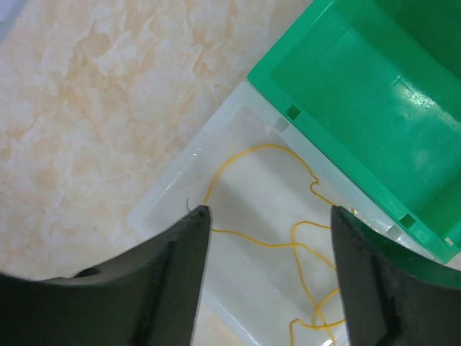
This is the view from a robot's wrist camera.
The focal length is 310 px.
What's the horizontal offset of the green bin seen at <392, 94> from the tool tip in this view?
0.10 m right
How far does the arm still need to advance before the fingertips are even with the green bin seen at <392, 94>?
approximately 0.12 m
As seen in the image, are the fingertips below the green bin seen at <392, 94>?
yes
